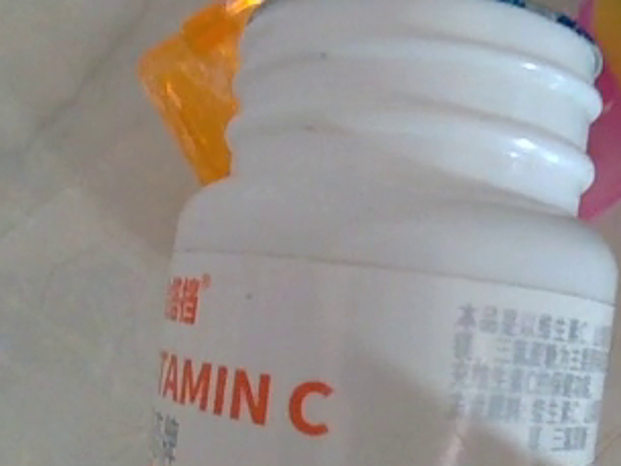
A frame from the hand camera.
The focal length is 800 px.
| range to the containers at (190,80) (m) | 0.140 |
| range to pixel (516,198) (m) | 0.067 |
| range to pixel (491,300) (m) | 0.063 |
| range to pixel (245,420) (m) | 0.065 |
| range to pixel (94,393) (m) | 0.172 |
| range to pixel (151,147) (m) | 0.190 |
